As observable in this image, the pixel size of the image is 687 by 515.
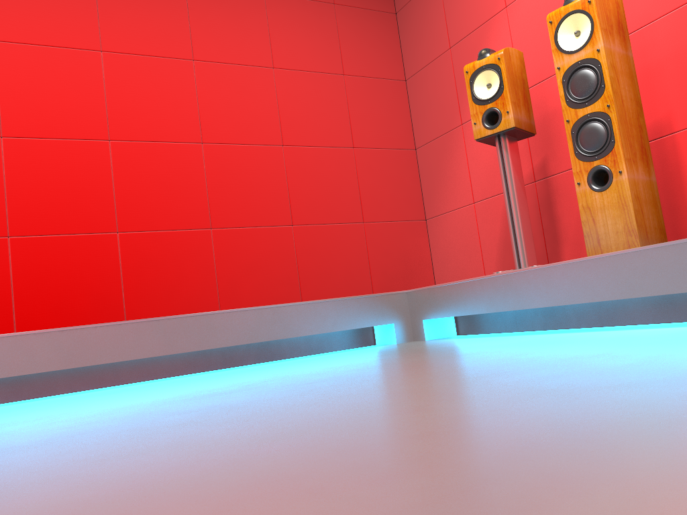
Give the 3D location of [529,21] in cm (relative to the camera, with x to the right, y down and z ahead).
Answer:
(99, -126, 317)

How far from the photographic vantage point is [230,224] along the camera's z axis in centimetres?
341

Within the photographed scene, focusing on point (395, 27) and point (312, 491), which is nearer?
point (312, 491)

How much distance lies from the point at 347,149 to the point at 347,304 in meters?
1.42

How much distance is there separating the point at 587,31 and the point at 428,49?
181cm

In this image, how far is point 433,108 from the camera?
3929 mm

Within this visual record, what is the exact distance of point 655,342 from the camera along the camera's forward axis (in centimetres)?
141

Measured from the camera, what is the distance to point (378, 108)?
4.03 m

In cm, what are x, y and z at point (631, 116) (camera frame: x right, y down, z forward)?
(108, -53, 224)

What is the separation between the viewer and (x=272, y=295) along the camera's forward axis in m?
3.47

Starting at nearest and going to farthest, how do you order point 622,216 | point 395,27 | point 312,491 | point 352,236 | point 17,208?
point 312,491, point 622,216, point 17,208, point 352,236, point 395,27

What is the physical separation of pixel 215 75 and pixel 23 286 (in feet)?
5.19

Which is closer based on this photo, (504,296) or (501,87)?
(504,296)

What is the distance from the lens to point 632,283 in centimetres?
186

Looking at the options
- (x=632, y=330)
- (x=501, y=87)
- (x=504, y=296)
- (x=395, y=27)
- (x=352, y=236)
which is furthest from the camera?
(x=395, y=27)

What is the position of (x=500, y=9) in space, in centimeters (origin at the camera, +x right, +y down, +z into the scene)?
(88, -140, 335)

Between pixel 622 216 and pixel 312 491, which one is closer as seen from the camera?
pixel 312 491

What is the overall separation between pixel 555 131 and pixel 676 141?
653 mm

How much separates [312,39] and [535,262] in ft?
7.02

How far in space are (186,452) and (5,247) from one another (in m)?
2.53

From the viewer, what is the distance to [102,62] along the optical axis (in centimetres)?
321

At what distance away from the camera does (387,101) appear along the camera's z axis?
13.4ft

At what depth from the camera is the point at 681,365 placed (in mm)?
1003
